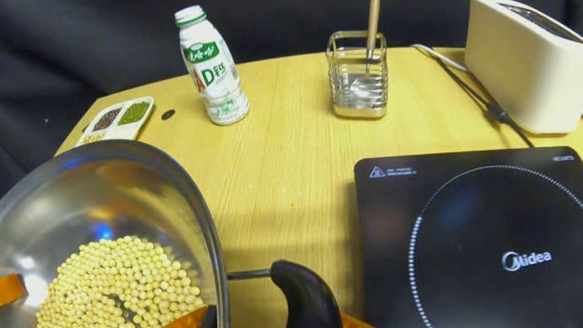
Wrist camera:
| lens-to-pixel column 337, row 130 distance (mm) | 409 |
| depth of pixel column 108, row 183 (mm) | 218 |
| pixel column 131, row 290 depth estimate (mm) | 191 |
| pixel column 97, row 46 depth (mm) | 605 |
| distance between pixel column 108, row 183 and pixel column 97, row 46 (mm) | 644 |
